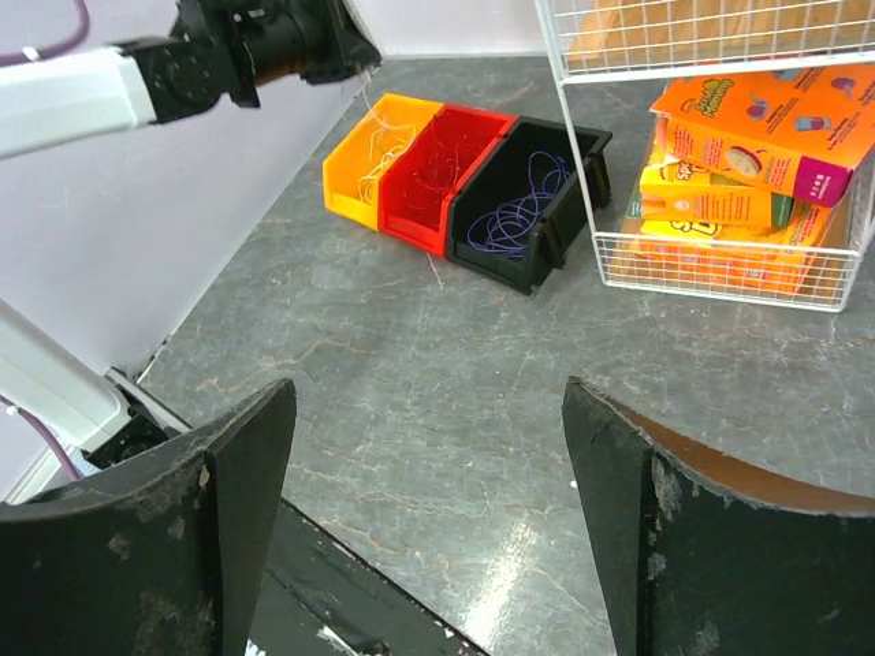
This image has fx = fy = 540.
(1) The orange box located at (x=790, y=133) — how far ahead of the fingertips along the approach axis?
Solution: 26.3 centimetres
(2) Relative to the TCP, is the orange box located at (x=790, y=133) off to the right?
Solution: yep
